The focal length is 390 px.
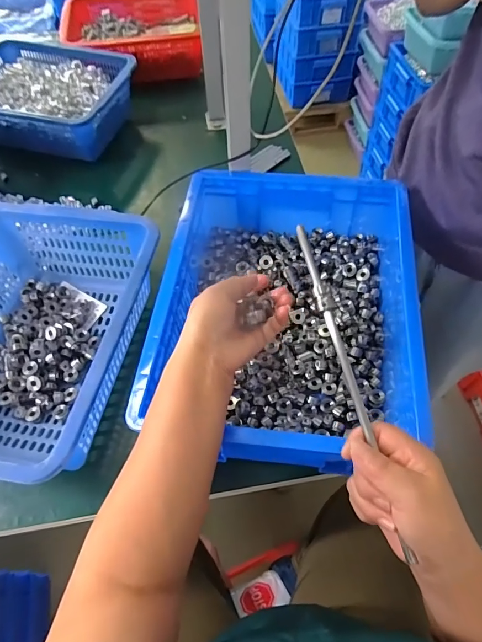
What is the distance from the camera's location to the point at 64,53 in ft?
2.887

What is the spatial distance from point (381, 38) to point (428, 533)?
1982 mm

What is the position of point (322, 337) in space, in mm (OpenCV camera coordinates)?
(111, 28, 523)

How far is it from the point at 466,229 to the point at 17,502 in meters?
0.677

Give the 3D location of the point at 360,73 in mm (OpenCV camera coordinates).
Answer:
(562, -1118, 2005)

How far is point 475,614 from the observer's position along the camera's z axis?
0.262 meters

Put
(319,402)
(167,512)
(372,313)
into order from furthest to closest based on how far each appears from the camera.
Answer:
(372,313) > (319,402) > (167,512)

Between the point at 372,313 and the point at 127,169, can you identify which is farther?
the point at 127,169

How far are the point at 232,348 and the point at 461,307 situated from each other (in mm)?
460

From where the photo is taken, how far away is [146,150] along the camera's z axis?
0.867 meters

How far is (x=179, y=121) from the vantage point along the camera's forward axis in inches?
35.63

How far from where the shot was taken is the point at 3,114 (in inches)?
30.43

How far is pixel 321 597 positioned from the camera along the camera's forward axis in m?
0.537

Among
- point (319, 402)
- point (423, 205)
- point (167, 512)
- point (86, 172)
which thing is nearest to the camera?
point (167, 512)

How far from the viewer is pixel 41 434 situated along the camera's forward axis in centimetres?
49.0

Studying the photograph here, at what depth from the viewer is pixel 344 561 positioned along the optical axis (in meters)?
0.563

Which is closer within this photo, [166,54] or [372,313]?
[372,313]

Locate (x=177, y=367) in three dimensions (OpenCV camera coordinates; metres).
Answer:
(-0.056, 0.045, 0.349)

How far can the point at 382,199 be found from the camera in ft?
1.938

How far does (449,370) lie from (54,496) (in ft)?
2.357

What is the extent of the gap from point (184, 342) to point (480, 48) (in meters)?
0.487

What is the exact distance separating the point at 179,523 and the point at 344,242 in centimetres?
48.8

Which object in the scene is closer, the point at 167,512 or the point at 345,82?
the point at 167,512
